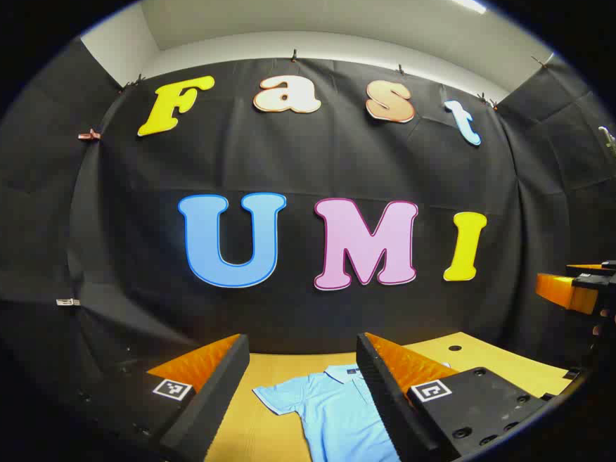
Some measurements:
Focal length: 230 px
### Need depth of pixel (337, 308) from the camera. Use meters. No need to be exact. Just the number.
0.69

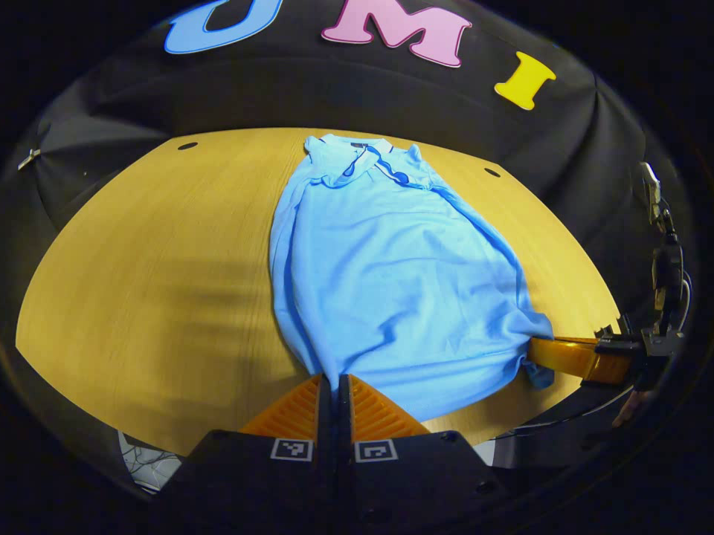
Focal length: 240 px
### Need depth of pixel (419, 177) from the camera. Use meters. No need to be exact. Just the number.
0.38

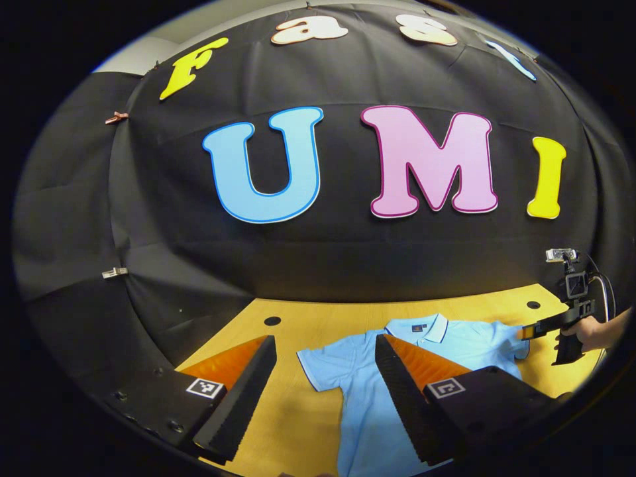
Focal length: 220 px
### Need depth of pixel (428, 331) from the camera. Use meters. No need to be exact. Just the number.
0.45

